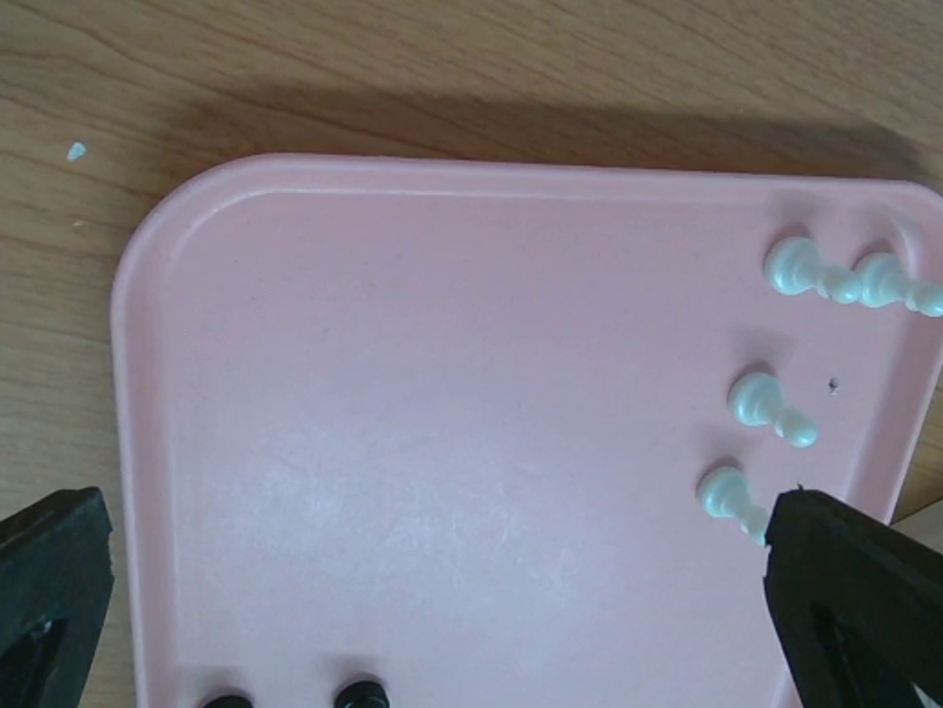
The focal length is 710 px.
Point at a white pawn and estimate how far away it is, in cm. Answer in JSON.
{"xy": [794, 266], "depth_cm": 18.7}
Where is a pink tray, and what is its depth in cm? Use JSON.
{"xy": [423, 392], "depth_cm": 17.6}
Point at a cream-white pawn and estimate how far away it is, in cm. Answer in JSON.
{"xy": [887, 284], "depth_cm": 19.4}
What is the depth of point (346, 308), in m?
0.164
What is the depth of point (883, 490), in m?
0.222
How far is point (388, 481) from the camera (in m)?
0.182
